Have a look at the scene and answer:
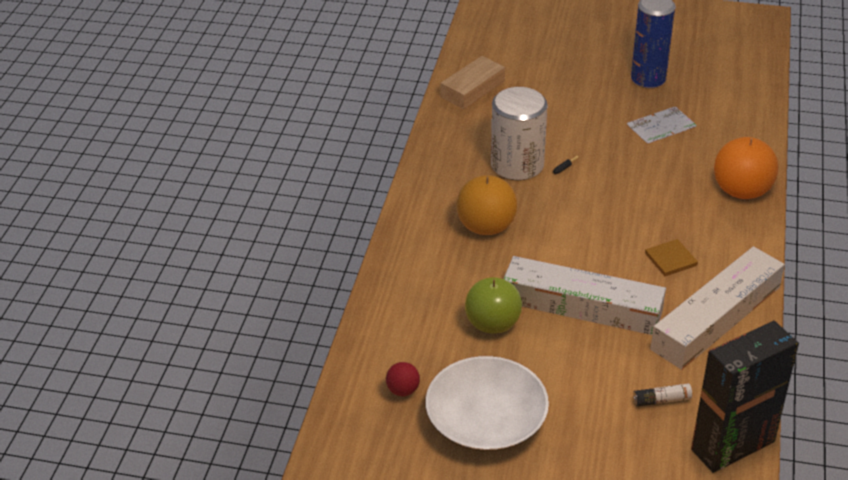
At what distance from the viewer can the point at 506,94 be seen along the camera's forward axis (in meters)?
1.803

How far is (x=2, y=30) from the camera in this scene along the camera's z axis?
12.036 feet

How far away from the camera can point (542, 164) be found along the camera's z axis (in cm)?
184.2

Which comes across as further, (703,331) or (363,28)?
(363,28)

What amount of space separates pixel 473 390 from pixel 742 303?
34.5cm

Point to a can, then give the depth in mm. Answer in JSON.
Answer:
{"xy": [652, 42], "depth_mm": 1938}

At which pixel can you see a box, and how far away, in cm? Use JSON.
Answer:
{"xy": [587, 295], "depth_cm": 161.2}

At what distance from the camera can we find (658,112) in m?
1.950

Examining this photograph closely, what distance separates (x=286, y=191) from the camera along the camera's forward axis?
10.265 feet

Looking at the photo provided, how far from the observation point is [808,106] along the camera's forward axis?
3345mm

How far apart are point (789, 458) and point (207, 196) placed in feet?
4.699

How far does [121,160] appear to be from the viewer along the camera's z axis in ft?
10.587

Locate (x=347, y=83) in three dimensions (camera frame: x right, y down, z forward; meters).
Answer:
(-0.198, -0.404, 3.453)

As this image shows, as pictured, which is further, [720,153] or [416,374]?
[720,153]

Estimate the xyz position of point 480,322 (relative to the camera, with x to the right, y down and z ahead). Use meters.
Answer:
(0.067, 0.098, 1.589)

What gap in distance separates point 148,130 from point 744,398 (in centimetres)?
221.9

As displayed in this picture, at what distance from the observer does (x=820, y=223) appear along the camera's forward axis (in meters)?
3.013

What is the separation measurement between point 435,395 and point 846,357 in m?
1.454

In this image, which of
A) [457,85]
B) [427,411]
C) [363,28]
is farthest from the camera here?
[363,28]
